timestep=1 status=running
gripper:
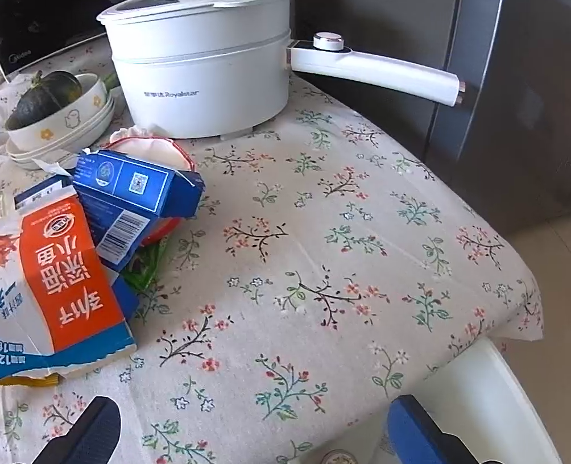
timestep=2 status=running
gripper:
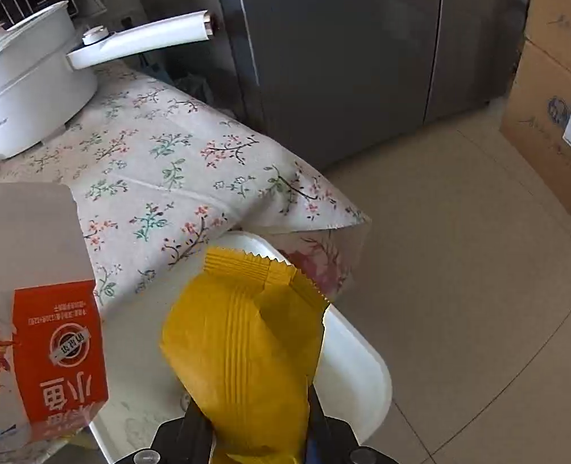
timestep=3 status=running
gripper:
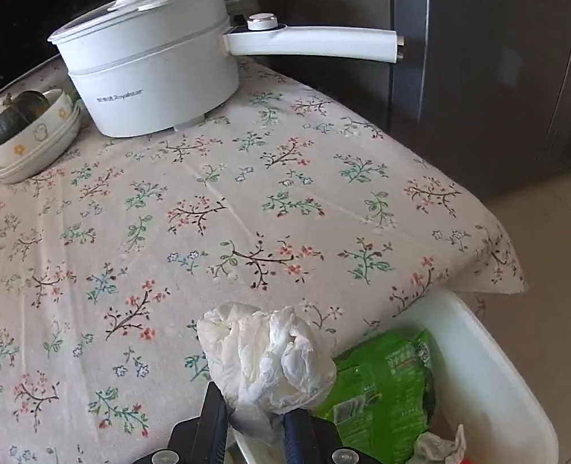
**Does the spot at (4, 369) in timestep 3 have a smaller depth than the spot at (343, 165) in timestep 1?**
Yes.

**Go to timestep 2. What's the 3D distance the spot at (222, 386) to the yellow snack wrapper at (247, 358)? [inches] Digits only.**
0.4

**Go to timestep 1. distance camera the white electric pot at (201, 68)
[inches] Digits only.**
13.1

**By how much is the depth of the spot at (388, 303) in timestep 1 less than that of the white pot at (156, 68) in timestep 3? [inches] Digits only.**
3.4

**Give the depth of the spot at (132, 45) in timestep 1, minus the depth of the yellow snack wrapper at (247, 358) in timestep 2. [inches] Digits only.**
8.9

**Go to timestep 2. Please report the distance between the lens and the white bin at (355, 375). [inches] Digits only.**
11.0

